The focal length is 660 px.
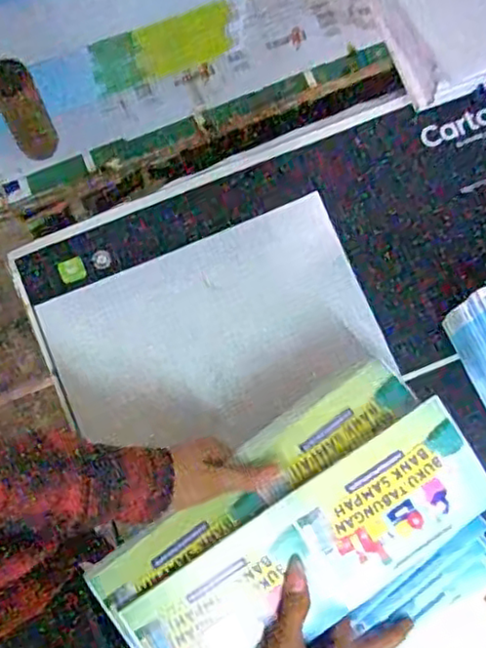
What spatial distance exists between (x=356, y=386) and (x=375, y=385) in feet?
0.051

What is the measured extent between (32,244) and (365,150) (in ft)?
1.232

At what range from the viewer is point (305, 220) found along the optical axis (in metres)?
0.709

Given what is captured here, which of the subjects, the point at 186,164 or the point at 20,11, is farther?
the point at 186,164

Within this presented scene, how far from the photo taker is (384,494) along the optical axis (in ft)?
1.709

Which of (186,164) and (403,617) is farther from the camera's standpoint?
(186,164)

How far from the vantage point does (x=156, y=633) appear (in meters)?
0.485

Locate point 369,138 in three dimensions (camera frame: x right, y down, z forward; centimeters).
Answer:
(13.7, -20.0, 75.1)

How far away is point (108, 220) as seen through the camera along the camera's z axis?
70.7 cm

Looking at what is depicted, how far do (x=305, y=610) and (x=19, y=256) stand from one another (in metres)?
0.452

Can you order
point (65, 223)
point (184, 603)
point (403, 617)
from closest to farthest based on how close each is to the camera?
point (184, 603)
point (403, 617)
point (65, 223)

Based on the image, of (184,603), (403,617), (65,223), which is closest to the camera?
(184,603)

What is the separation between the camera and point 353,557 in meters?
0.514

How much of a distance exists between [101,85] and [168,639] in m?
0.529

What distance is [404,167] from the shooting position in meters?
0.752

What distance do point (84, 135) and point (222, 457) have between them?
39.2cm

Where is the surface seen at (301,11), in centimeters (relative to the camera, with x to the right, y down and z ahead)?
(6.1, -33.7, 75.7)

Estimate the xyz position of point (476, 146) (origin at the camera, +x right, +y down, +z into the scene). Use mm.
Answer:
(254, -190, 752)

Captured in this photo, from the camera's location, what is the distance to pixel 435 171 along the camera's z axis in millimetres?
751

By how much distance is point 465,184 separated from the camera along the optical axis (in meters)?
0.747

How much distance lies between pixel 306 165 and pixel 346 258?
0.387 ft

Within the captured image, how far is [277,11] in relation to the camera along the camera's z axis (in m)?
0.757

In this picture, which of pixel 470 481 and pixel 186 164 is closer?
pixel 470 481
